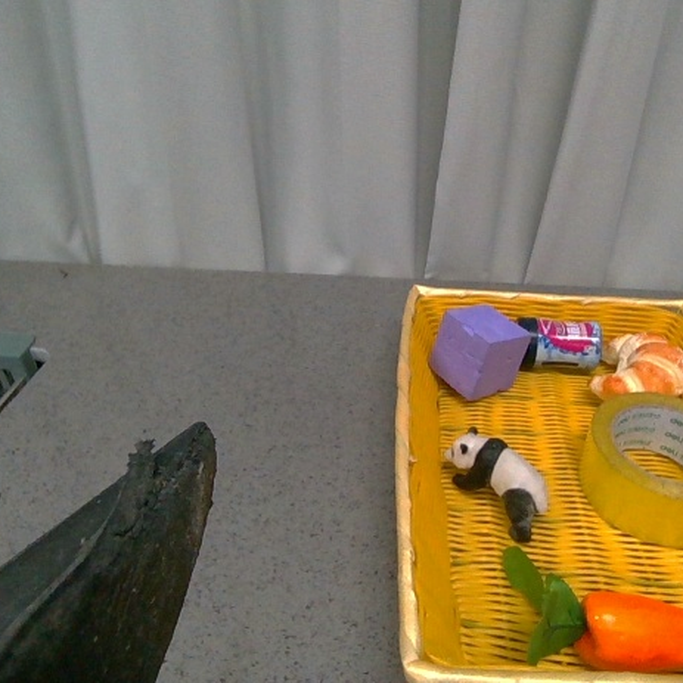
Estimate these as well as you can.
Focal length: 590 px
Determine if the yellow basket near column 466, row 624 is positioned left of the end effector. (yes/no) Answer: No.
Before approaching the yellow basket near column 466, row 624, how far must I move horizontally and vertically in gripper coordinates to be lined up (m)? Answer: right: 0.029 / down: 0.256
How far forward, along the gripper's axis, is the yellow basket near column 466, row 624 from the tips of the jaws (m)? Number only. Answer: 0.138
